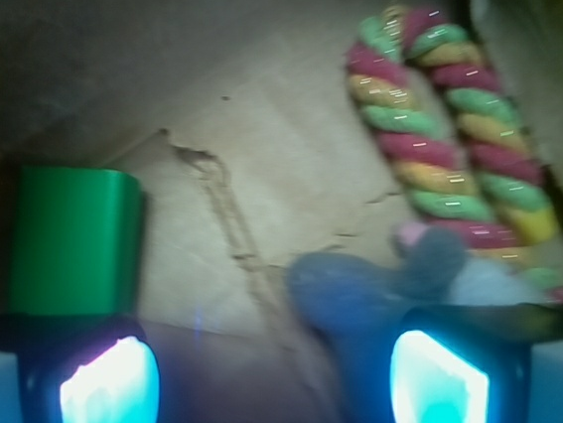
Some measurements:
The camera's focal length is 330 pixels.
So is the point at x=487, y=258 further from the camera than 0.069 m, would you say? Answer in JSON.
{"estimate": true}
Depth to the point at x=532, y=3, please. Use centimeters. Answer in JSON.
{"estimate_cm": 12.5}
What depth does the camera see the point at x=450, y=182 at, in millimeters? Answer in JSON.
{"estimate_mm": 104}
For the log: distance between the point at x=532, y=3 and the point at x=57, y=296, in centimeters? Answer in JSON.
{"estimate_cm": 20.0}
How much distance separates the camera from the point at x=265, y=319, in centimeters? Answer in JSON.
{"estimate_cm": 9.8}
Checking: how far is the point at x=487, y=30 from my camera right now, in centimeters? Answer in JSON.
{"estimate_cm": 11.9}
